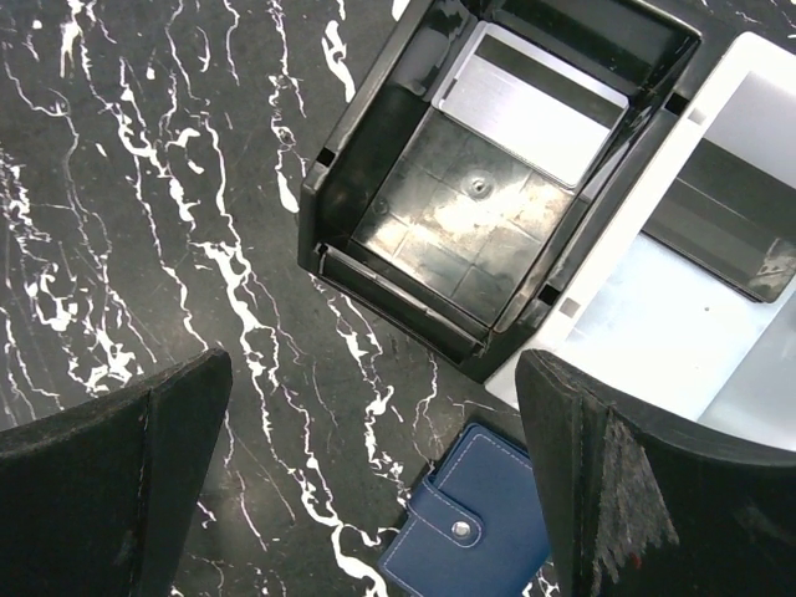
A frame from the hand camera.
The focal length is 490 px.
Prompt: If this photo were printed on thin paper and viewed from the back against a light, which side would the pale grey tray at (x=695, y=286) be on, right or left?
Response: Left.

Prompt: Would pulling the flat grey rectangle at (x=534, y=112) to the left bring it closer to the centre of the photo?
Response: Yes.

